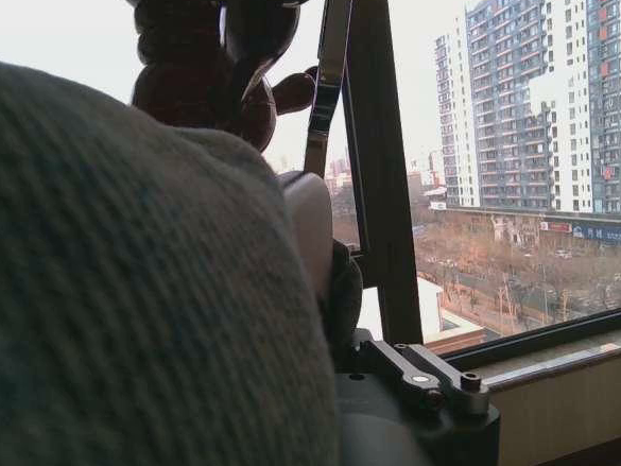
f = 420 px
> In this picture, how far from the camera is the surface at (607, 424) (metres)? Just the number.
1.33
> Out of the surface at (553, 257) and the surface at (411, 116), which is closer in?
surface at (411, 116)
> What's the range from the camera to the surface at (450, 287) (metres)? Just the number.
1.37
